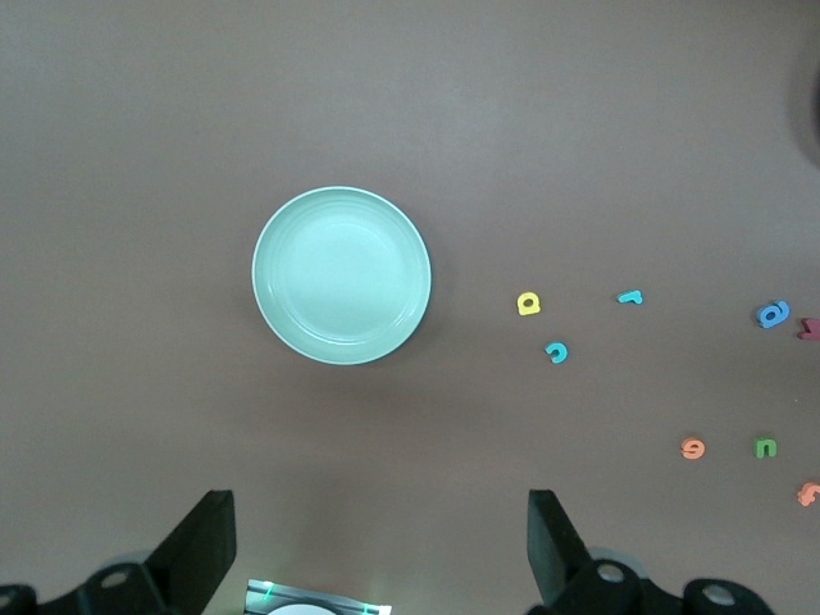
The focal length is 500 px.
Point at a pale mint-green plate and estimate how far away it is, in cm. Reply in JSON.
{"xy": [340, 272], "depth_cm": 56.6}
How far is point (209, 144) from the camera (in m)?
0.54
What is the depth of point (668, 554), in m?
0.65
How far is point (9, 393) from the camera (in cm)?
61.6
